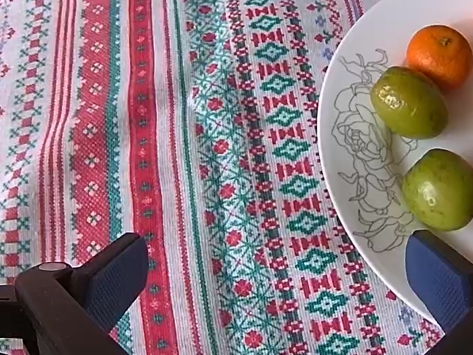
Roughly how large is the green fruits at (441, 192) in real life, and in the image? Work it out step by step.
Actual size ≈ 3.0 cm
Edge pixels: (415, 219), (469, 165)
Size in the image = √((469 − 415)² + (219 − 165)²) = 76 px
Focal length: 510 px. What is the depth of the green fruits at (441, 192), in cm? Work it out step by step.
Depth = focal length × actual size / size in the image = 510 × 3.0 / 76 = 20.1 cm
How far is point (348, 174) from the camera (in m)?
0.207
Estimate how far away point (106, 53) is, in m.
0.269
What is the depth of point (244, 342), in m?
0.188
